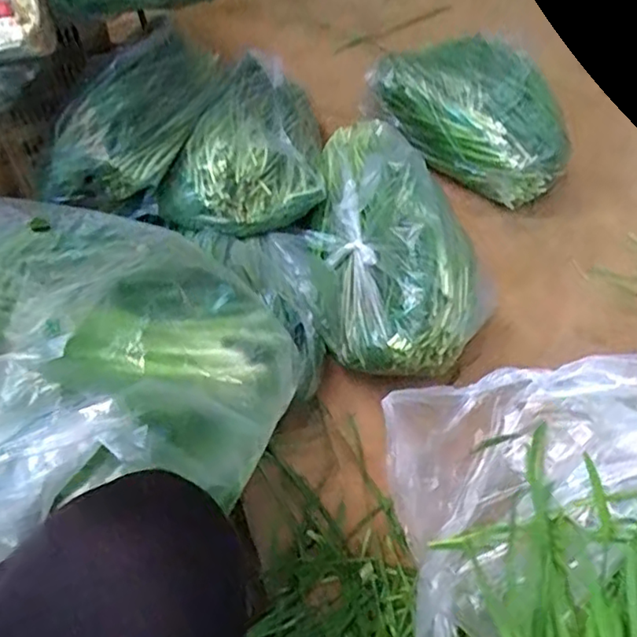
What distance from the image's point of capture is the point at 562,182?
118.6 cm

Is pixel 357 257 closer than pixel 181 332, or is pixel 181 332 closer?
pixel 181 332

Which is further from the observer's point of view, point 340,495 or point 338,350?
point 338,350

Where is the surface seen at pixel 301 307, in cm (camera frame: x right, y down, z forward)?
(-2.2, -1.5, 82.2)

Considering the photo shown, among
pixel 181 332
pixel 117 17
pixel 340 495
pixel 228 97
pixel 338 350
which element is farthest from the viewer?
pixel 228 97

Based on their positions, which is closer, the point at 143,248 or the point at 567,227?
the point at 143,248

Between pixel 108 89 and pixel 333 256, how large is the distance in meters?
0.457

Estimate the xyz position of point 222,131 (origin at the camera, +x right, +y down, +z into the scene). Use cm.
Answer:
(-15.3, -29.7, 99.0)

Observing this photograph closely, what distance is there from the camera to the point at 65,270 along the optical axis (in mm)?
538

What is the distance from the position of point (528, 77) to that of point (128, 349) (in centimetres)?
88.9

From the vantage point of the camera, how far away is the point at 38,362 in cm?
37.3

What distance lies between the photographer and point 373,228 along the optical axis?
876mm

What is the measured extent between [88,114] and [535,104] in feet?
2.384

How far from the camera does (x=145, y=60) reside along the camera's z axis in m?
1.071

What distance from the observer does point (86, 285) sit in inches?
18.24

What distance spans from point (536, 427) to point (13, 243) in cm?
48.9

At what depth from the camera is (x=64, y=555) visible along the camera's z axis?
0.284m

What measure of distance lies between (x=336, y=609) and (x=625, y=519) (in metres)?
0.367

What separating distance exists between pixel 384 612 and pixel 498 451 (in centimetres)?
24.4

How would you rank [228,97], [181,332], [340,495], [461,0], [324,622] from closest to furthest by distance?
[181,332] → [324,622] → [340,495] → [228,97] → [461,0]

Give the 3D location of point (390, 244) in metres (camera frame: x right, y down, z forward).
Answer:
(0.096, -0.100, 0.834)

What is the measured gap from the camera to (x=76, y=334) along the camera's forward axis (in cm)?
39.0

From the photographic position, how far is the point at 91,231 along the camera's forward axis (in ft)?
1.896
